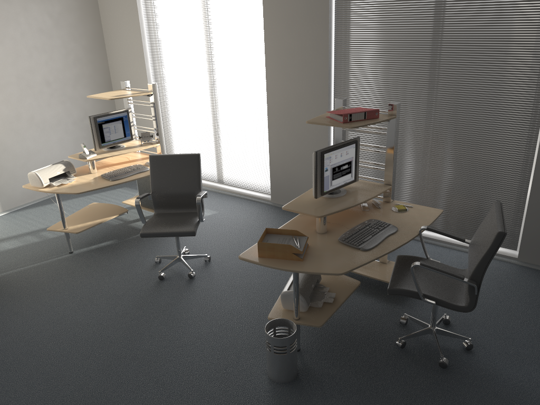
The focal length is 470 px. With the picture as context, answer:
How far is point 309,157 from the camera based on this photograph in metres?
5.31

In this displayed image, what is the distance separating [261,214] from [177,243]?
1439mm

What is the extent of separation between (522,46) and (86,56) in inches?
211

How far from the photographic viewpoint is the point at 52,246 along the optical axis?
5.07 m

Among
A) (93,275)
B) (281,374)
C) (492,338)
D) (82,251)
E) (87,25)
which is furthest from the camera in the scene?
(87,25)

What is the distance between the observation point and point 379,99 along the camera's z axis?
4668 millimetres

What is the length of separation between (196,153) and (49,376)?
7.23 feet

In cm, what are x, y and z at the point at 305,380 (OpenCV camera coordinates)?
(24, 119, 311)

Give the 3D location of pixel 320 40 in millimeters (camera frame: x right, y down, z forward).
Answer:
(511, -1645, 4744)

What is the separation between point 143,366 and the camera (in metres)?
3.30

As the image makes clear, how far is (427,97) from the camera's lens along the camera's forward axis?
4.38 meters

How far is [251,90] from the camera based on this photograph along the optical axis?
18.2 ft

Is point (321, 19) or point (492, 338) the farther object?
point (321, 19)

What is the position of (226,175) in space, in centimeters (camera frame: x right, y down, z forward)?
(-58, -36, 628)

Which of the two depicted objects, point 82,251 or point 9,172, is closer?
point 82,251

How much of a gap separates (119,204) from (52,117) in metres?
1.52

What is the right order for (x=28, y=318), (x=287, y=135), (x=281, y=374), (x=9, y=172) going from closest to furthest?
(x=281, y=374), (x=28, y=318), (x=287, y=135), (x=9, y=172)

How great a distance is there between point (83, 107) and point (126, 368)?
445cm

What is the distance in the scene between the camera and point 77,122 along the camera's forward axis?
6.56 m

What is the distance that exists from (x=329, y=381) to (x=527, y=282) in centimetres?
213

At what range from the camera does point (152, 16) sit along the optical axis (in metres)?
6.18

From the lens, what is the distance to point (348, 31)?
15.1 ft

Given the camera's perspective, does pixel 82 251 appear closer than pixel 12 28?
Yes
